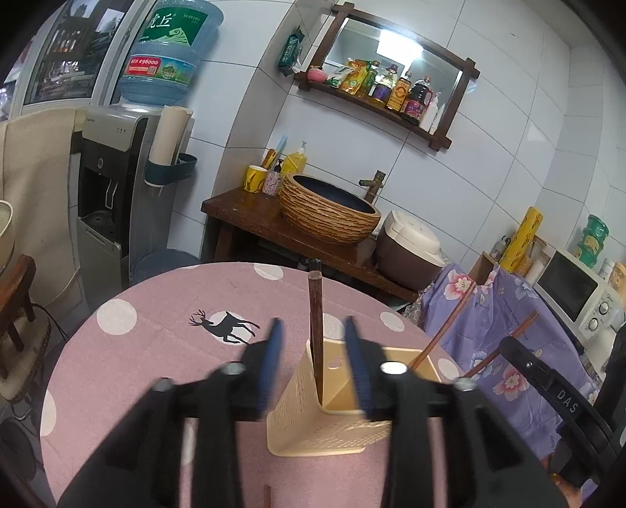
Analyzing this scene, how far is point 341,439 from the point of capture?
190 mm

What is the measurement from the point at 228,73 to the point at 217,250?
632 mm

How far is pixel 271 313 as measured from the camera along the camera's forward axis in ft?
1.383

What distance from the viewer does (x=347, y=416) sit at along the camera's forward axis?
0.480 feet

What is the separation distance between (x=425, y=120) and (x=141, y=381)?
1.194 meters

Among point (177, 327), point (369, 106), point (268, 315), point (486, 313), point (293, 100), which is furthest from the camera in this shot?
point (293, 100)

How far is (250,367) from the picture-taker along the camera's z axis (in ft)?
0.251

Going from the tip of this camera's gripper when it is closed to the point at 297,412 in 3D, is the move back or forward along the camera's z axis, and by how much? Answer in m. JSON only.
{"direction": "forward", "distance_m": 0.037}

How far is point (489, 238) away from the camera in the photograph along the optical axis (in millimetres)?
1069

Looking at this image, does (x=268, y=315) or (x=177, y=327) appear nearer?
(x=177, y=327)

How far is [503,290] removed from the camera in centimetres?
84.6

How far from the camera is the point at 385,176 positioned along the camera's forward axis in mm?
1039

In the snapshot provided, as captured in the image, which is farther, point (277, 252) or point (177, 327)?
point (277, 252)

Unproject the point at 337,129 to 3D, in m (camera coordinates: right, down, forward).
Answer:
(0.110, -0.606, 0.973)

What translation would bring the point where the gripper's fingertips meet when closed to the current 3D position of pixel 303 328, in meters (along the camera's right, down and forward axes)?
(-0.019, 0.084, 0.289)

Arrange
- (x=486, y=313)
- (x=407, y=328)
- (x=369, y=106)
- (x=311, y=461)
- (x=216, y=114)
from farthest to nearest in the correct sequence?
(x=369, y=106)
(x=486, y=313)
(x=216, y=114)
(x=407, y=328)
(x=311, y=461)

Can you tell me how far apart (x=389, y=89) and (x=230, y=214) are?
830 mm

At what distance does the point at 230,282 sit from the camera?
44.3 cm

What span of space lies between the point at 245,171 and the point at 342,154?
0.445 m

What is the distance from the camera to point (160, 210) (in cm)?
73.2

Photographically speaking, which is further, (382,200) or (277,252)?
(382,200)

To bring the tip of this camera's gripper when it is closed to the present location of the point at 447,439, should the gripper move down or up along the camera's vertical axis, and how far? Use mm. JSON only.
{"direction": "down", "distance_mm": 22}

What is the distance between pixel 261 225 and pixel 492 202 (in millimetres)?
1155

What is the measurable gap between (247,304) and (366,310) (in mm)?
279

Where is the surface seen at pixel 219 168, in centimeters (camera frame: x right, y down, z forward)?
(-32.1, -32.1, 72.9)

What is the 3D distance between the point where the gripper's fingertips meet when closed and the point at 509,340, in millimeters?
171

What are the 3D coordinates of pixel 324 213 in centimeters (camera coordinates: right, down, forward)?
(3.2, -14.8, 71.9)
